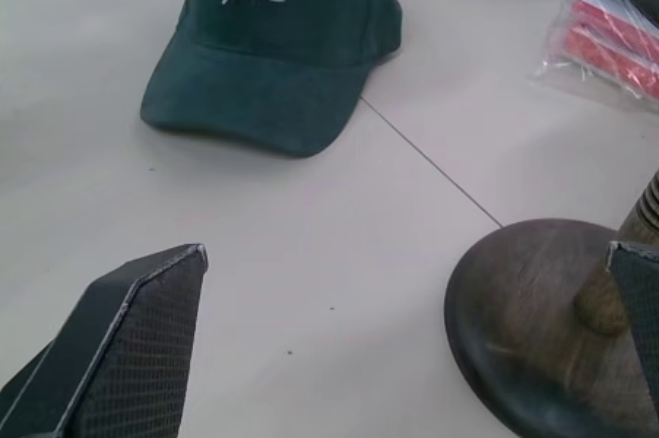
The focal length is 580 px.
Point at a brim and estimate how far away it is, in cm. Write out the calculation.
Position in the image: (290, 108)
Edge pixels: (149, 80), (350, 114)
Apparent span = √((350 − 149)² + (114 − 80)²) = 204 px
Actual span ≈ 14.9 cm
Distance = focal length × actual span ÷ apparent span = 580 × 14.9 ÷ 204 = 42.4 cm
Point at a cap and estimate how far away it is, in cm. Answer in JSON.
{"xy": [290, 21], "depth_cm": 42.2}
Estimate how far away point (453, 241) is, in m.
0.361
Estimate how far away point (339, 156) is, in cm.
41.2
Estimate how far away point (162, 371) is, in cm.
8.0
